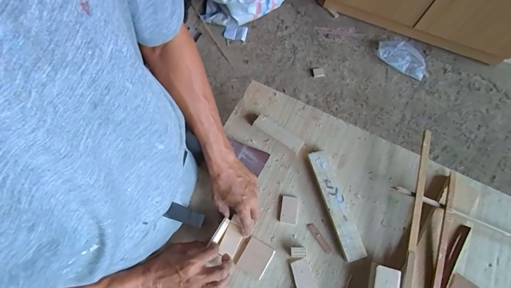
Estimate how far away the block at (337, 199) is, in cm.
54.2
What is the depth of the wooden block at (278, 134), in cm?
58.9
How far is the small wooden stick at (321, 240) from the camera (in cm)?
52.5
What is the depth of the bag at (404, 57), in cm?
162.6
